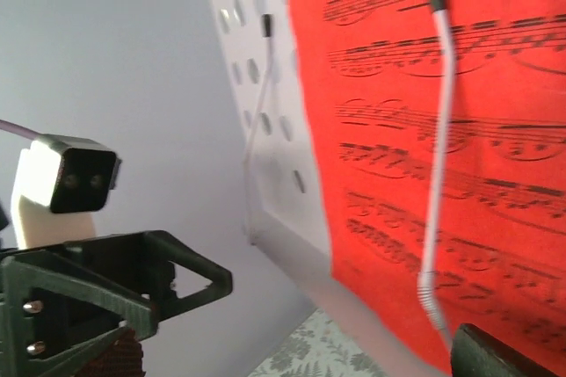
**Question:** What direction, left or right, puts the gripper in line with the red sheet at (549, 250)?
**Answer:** Should be right.

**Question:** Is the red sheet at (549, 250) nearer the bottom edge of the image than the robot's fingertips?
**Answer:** No.

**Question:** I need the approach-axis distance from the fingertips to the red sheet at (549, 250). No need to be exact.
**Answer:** Approximately 1 in.

